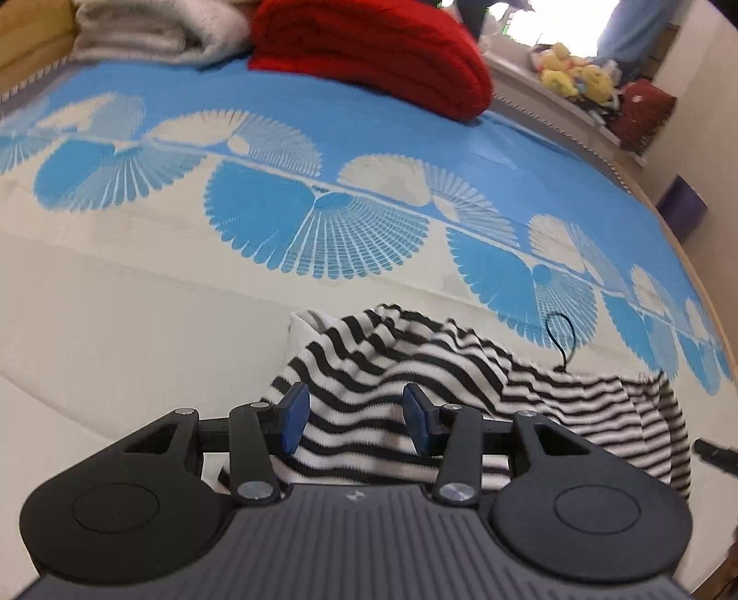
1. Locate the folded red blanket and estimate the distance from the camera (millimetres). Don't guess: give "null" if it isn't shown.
[383, 50], 577 mm
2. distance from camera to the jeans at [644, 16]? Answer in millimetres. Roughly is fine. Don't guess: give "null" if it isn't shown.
null
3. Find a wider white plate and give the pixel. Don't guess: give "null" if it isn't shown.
null
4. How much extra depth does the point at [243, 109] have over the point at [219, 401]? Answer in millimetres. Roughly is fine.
257 mm
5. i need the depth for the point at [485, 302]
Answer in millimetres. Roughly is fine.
375 mm
